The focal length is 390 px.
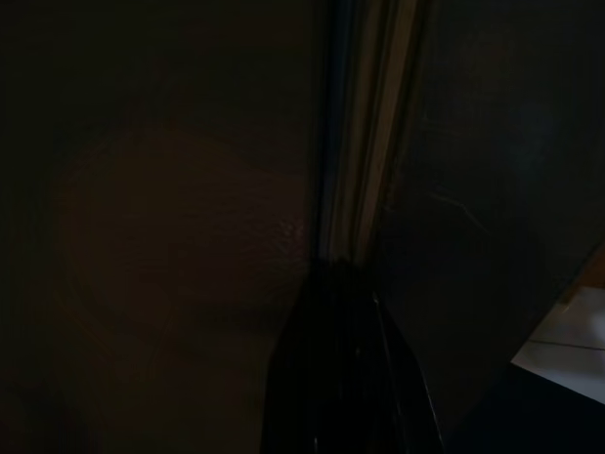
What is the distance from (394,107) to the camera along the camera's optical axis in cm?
7.4

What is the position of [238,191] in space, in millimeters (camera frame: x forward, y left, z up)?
(87, 14, 8)

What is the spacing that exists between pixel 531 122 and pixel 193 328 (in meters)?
0.100

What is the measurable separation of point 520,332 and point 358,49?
100mm

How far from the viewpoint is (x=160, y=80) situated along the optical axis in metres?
0.076

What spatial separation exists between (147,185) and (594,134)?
0.100 meters

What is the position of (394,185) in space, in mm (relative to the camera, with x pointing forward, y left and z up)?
(84, -20, 9)

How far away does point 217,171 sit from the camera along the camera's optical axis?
8.5 centimetres

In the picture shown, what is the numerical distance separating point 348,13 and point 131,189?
0.195ft

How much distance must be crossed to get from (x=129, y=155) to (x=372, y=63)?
54mm

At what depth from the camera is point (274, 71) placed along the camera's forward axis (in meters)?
0.073

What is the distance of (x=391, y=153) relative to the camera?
7.9 centimetres

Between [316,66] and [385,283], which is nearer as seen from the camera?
[316,66]

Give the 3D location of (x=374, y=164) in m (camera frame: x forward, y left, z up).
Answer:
(0.080, -0.015, 0.013)

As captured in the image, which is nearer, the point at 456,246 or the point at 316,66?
the point at 316,66

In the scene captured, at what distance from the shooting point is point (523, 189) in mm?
91

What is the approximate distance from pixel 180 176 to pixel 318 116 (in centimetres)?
3.3

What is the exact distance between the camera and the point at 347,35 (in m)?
0.067

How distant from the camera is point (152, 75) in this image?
0.075 m

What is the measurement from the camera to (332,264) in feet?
0.315
